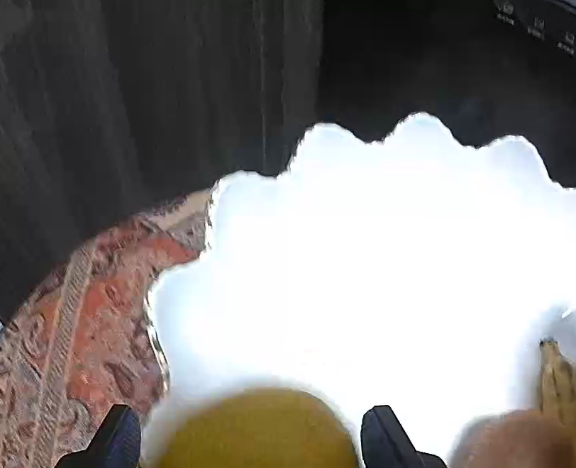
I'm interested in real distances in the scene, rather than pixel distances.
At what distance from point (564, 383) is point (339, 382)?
119mm

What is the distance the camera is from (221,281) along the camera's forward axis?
18.5 centimetres

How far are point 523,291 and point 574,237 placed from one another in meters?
0.047

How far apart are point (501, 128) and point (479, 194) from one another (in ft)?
0.609

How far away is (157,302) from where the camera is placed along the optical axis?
0.158 m

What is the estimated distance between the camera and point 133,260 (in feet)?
0.836

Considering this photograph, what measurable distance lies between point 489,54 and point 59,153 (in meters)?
0.361

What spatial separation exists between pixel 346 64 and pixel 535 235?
0.943 ft

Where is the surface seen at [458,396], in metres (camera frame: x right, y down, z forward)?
(0.089, 0.080, 0.201)

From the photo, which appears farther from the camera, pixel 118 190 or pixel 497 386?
pixel 118 190

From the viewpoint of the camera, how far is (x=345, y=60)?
43.7 centimetres

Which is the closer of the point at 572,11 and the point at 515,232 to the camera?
the point at 515,232

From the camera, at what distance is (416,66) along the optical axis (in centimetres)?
39.3

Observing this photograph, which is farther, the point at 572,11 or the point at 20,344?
the point at 572,11

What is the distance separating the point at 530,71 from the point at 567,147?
0.078 meters

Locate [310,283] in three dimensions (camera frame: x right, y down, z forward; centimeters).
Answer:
(1.1, 2.4, 21.6)

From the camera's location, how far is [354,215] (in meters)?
0.232

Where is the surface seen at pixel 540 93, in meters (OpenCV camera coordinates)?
(0.224, -0.132, 0.328)

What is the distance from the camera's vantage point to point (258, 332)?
0.190 meters

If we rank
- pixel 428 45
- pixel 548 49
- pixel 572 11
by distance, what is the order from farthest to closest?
1. pixel 428 45
2. pixel 548 49
3. pixel 572 11

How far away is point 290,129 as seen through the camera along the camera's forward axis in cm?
54.5

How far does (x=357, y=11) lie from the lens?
38.8cm

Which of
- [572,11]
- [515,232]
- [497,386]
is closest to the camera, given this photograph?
[497,386]
